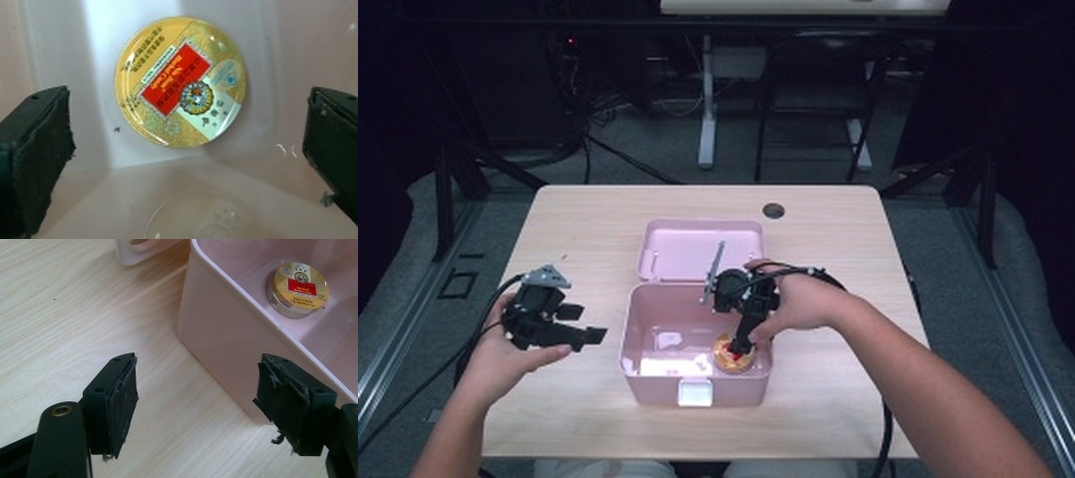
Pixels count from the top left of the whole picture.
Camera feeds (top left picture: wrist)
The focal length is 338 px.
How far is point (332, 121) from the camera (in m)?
0.084
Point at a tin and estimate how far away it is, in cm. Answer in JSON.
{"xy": [182, 81], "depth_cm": 17.7}
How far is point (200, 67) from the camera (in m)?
0.176
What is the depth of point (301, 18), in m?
0.197
